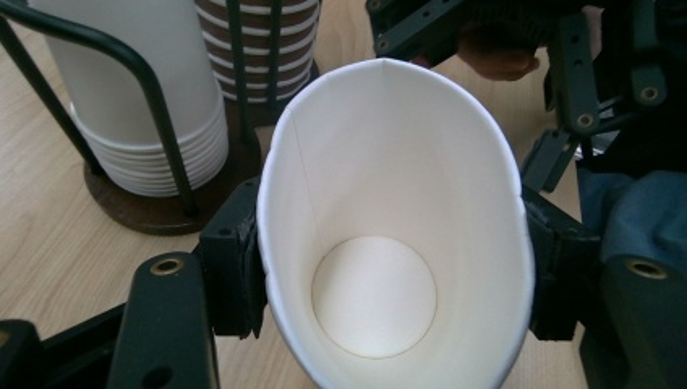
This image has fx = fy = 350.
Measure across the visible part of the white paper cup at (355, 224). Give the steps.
True span ~ 5.8 cm
Opposite edges: (258, 226), (525, 222)
Span in pixels = sqrt((525 - 258)**2 + (226 - 222)**2) = 267 px
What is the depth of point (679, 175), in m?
0.28
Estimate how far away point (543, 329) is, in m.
0.08
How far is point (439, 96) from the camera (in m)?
0.09
